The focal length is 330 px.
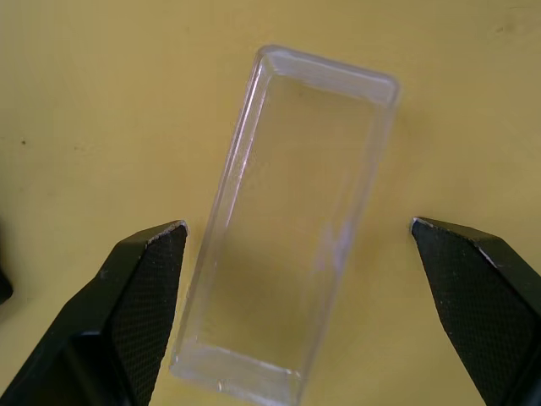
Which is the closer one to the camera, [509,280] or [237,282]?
[509,280]

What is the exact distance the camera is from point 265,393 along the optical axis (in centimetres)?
10.5

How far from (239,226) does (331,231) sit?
2.9cm

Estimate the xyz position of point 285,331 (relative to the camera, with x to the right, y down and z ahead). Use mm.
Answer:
(5, 42, 106)

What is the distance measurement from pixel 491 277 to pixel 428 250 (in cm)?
2.4

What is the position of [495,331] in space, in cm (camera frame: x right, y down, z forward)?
(4.5, 2.6, 6.6)

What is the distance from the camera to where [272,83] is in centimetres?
10.2

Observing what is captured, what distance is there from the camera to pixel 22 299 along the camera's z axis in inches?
4.77

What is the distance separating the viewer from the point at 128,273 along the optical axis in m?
0.066

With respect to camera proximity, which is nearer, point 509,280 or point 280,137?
point 509,280

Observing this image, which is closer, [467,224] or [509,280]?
[509,280]

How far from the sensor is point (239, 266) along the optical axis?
10.7cm

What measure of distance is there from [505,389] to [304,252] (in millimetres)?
58

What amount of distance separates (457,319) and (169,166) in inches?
3.67

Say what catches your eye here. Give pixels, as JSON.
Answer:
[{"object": "clear cover", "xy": [291, 244]}]

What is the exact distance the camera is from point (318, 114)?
0.100m

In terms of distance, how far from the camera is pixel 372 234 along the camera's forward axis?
101 mm

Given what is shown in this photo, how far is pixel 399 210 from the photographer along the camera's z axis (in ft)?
0.328
